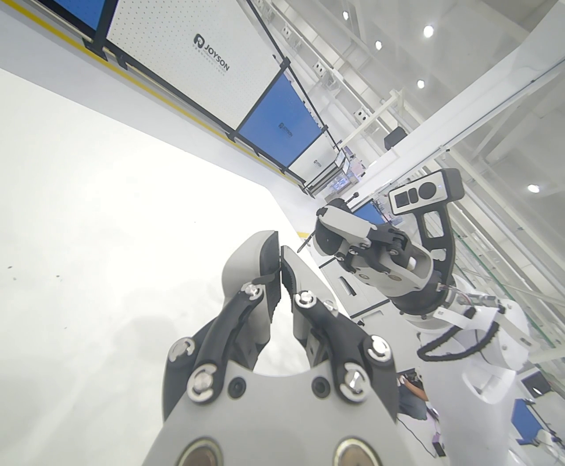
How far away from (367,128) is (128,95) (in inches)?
167.20

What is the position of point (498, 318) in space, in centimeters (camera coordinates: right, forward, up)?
(21.8, 19.2, -7.1)

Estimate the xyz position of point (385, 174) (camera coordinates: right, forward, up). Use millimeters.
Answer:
(1732, 3244, 1169)

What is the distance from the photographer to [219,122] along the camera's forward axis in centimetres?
220.3

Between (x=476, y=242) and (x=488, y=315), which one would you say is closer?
(x=488, y=315)

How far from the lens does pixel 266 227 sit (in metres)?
0.571

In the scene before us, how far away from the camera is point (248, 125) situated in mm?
2395

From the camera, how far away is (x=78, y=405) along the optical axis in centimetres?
14.7

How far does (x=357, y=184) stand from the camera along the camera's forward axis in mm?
3630

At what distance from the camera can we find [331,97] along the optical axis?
4.267m

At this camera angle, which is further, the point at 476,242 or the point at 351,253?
the point at 476,242

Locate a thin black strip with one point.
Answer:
(263, 279)

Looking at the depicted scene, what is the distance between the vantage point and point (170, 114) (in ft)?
5.826

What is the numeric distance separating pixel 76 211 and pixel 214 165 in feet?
1.185

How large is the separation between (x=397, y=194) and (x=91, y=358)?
1.178ft

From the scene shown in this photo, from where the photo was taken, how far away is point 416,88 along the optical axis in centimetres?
361.3

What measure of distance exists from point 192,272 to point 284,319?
0.671 feet
